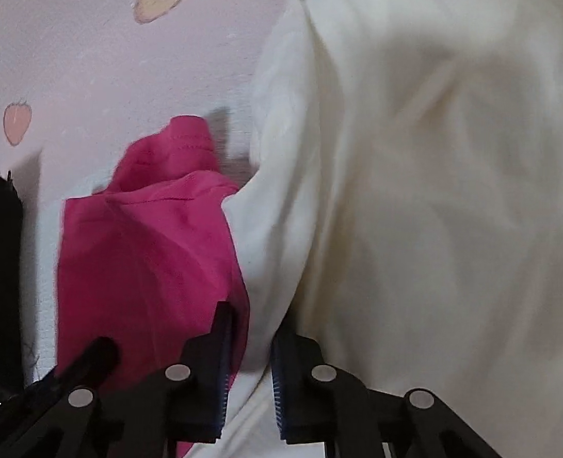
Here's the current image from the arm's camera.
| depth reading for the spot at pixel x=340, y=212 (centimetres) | 13.0 |
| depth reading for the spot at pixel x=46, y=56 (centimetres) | 22.7 |
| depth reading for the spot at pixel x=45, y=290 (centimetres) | 20.5 |
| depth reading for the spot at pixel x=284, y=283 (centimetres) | 11.1 |
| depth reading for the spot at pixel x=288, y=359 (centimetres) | 8.6 |
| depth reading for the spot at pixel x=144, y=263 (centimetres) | 14.0 |
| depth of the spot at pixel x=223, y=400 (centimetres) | 7.2 |
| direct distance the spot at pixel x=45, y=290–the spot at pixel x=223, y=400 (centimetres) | 22.3 |
